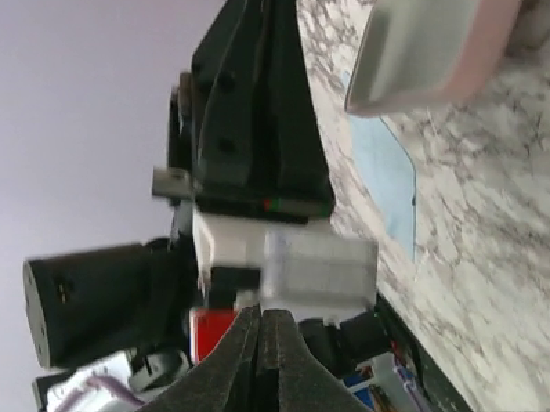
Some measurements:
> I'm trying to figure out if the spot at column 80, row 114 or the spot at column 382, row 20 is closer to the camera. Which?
the spot at column 382, row 20
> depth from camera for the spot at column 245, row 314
0.133 meters
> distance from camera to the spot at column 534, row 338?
0.309 meters
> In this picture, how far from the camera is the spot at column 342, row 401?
0.080 meters
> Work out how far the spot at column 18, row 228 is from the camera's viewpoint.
0.891 meters
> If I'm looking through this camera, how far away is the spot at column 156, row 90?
0.858 meters
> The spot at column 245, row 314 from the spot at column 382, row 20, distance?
0.221 meters
